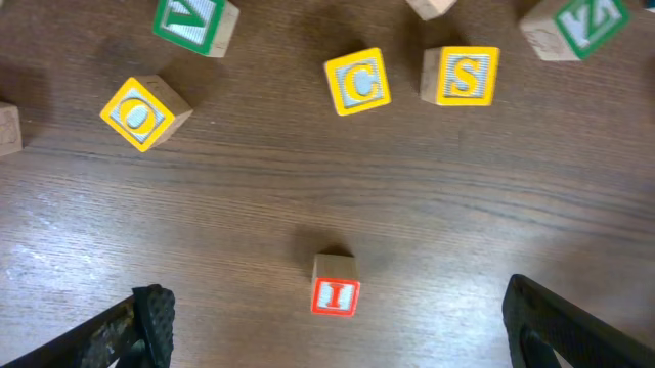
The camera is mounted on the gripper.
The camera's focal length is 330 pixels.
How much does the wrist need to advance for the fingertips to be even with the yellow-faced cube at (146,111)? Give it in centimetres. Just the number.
10.9

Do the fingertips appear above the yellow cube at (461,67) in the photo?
no

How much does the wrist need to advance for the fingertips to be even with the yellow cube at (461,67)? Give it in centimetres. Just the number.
12.1

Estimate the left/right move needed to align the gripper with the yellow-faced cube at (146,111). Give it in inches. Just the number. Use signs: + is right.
-3.9

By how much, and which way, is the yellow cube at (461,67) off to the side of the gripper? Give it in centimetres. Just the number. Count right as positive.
7.4

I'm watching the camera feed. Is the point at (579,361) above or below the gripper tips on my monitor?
below

